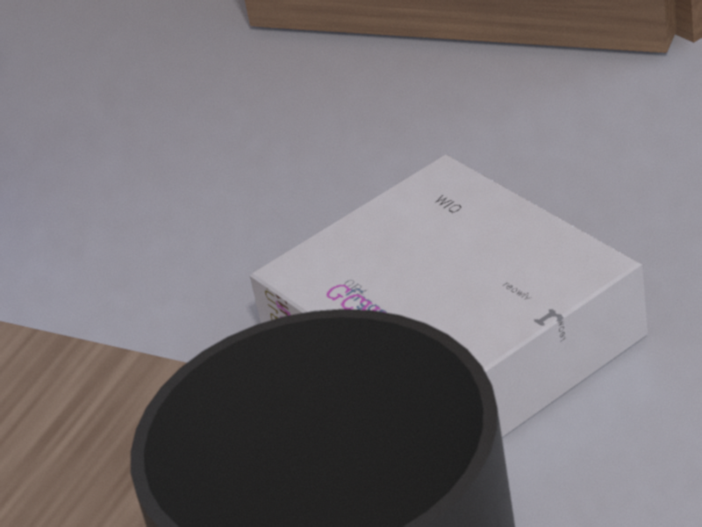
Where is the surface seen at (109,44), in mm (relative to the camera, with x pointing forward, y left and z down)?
(733, 92, -83)

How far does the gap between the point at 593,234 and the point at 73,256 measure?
6.66 inches

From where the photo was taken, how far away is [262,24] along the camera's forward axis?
28.30 inches

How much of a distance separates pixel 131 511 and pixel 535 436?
113mm

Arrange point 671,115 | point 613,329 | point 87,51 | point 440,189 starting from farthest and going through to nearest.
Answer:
1. point 87,51
2. point 671,115
3. point 440,189
4. point 613,329

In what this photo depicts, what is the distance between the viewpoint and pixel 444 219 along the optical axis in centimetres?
56.8

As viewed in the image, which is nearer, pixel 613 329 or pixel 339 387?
pixel 339 387

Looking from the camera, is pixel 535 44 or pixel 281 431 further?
pixel 535 44

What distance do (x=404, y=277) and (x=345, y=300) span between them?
0.061 ft

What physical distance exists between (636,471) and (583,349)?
0.041 m

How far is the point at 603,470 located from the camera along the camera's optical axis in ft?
1.693

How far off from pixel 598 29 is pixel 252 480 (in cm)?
26.8

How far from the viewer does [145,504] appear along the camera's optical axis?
0.402 m

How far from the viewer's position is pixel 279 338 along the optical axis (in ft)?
1.453

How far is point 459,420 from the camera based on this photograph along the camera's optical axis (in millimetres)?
439

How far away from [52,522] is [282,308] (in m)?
0.089

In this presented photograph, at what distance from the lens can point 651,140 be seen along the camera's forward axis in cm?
63.0

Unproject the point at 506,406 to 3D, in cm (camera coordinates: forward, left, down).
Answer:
(52.6, -4.2, 3.9)

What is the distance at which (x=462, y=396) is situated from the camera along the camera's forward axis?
432 millimetres

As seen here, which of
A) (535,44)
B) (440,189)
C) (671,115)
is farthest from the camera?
(535,44)

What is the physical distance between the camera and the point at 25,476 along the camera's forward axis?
549 mm

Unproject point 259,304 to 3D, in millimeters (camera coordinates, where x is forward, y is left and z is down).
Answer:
(568, 27, 12)

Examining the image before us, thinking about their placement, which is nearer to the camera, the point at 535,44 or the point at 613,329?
the point at 613,329
